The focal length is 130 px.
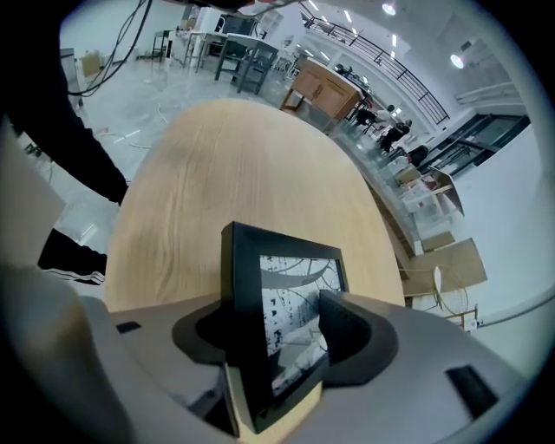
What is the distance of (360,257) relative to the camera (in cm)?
20.4

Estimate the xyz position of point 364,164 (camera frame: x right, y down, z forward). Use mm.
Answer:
(1076, -760, 1396)

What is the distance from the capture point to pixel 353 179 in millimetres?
331

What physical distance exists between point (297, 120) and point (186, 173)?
1.249ft

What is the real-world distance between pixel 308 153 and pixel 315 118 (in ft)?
5.36

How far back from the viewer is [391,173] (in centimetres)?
218.1

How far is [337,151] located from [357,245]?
1.086 feet

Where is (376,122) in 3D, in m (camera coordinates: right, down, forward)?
(2.537, -2.659, 2.411)

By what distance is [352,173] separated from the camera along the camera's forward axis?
0.35 meters

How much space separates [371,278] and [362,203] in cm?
18.4

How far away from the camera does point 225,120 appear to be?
0.663 ft

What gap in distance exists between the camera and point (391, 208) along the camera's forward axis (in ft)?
4.21

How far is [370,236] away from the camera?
0.25 m

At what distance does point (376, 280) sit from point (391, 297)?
0.255 feet

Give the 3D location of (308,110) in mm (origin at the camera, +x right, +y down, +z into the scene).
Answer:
(364, -1456, 1336)

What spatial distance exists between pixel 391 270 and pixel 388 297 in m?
0.07

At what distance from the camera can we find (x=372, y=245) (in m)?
0.24

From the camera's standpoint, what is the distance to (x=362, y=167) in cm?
132.1
